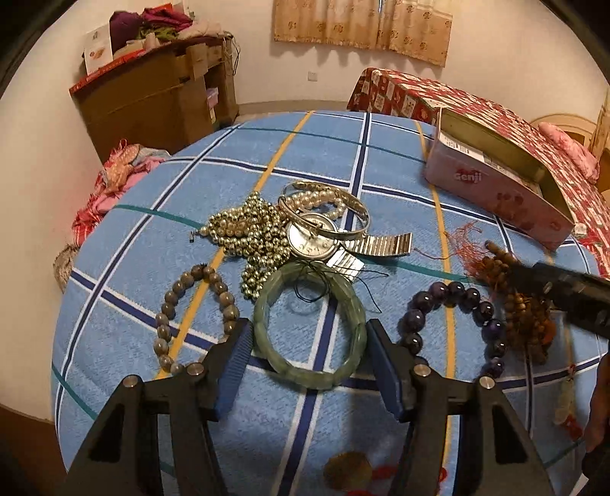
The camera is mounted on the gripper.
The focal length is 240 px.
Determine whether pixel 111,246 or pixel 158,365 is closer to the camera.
pixel 158,365
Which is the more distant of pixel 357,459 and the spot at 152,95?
spot at 152,95
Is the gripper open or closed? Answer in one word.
Open
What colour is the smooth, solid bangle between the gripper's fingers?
The smooth bangle is green.
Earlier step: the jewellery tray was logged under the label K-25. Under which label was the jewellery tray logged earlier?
The jewellery tray was logged under the label K-25.
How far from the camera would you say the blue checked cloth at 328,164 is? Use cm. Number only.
20.8
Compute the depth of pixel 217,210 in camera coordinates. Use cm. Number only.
16.9
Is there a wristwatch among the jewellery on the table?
Yes, there is.
